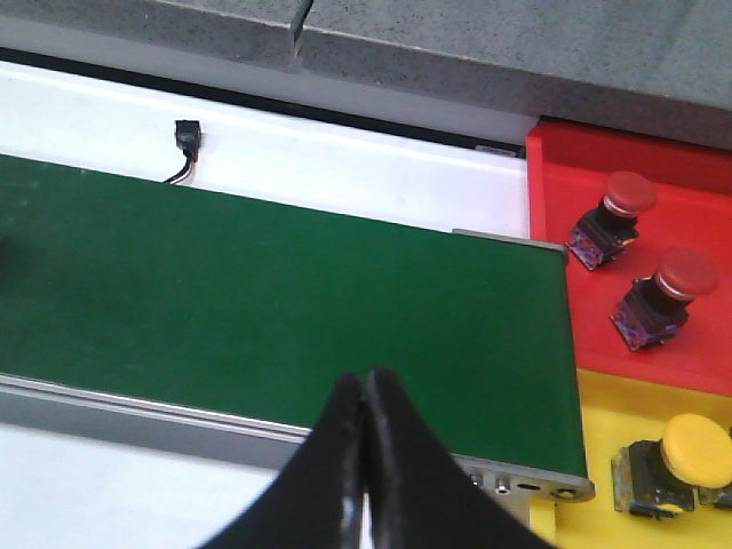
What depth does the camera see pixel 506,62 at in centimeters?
46.3
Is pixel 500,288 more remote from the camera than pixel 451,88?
Nope.
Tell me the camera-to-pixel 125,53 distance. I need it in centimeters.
51.8
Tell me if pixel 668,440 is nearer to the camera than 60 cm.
Yep.
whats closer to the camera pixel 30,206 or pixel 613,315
pixel 30,206
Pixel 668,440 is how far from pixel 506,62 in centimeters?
30.9
